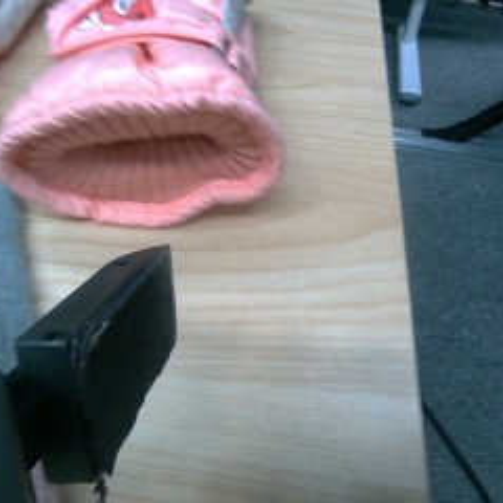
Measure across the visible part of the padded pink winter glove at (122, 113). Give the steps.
Real span ≈ 8.1 cm
Opposite edges: (9, 113), (267, 113)
Span in the image = 267 − 9 = 258 px
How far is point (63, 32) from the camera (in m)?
0.209
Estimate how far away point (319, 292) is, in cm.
16.9
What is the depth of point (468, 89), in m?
1.483
